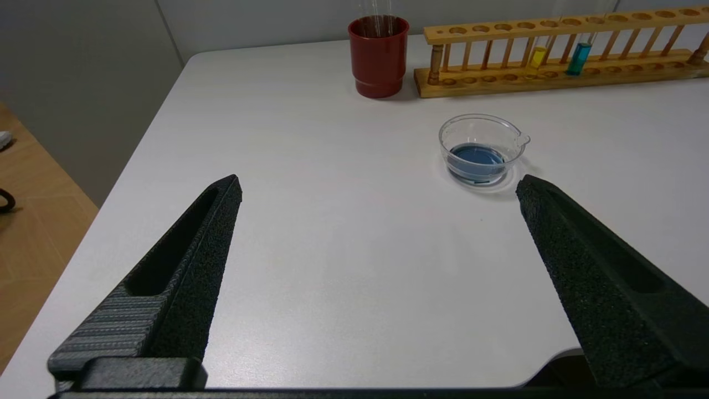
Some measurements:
measured depth of point [306, 352] ... 277 millimeters
nearest pick (point [456, 206], point [425, 272]) ... Point [425, 272]
farther target (point [584, 28], point [176, 347]) ... Point [584, 28]
